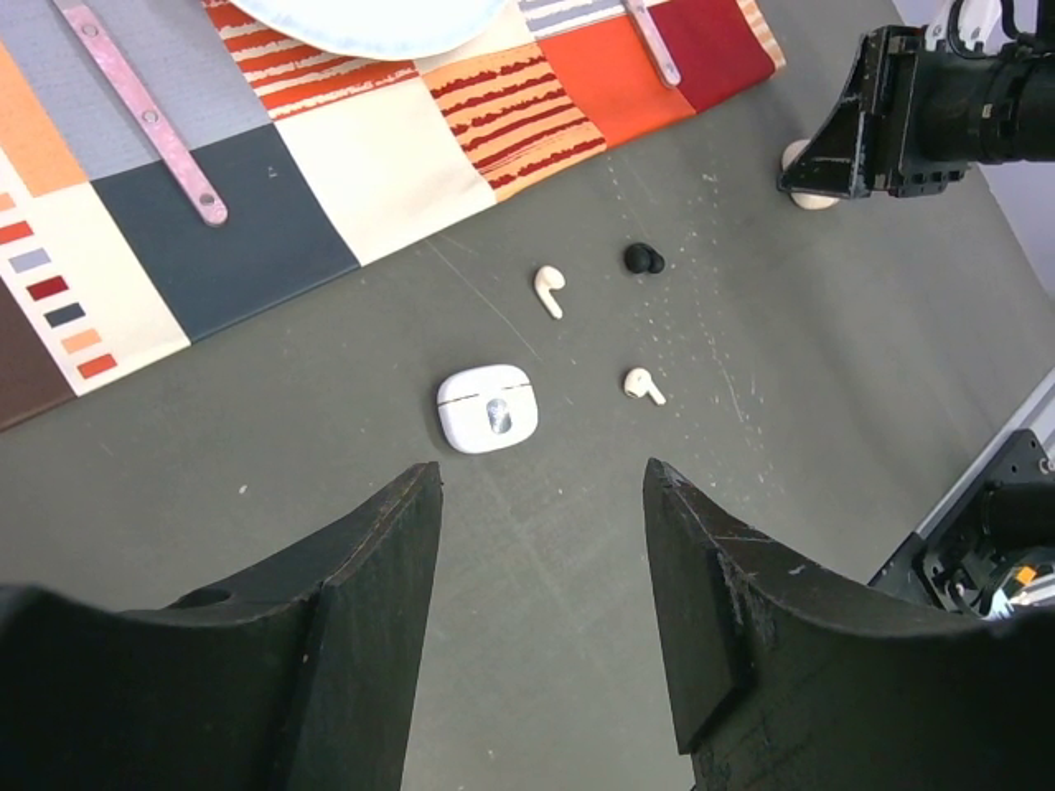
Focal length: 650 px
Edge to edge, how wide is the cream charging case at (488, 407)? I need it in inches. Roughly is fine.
That'd be about 2 in.
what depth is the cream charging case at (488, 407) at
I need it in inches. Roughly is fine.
Estimated at 13 in.
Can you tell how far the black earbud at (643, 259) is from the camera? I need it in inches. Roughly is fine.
It's about 16 in away.
